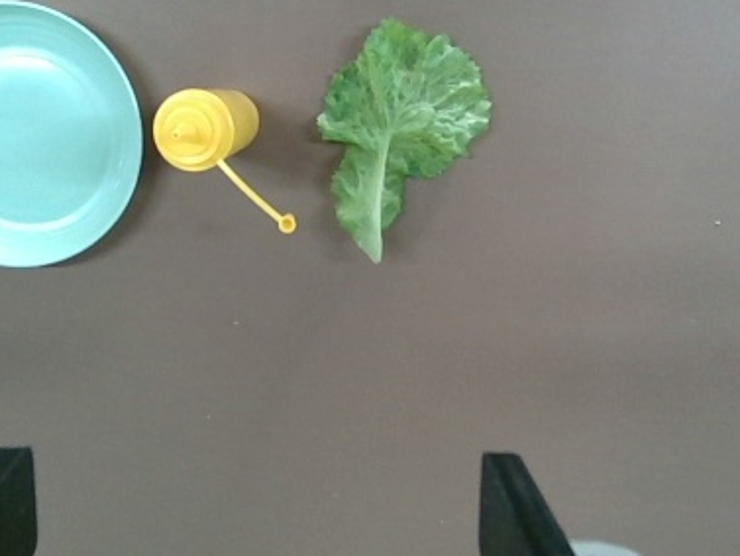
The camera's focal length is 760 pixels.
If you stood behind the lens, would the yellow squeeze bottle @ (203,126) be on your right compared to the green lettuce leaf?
No
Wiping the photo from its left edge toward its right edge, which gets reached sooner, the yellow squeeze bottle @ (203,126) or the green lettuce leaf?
The yellow squeeze bottle
